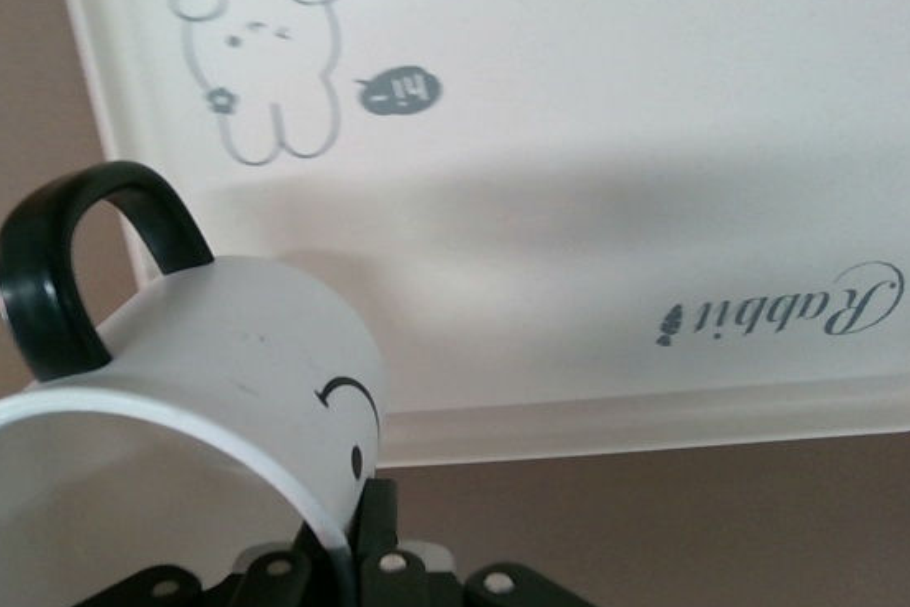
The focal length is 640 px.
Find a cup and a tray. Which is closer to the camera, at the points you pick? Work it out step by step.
Cup: at (198, 424), depth ≈ 11.2 cm
Tray: at (582, 126), depth ≈ 22.1 cm
Compare the depths: 11.2 < 22.1
Answer: cup
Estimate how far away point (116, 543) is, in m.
0.173
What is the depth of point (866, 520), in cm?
25.7
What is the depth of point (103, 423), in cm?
18.0
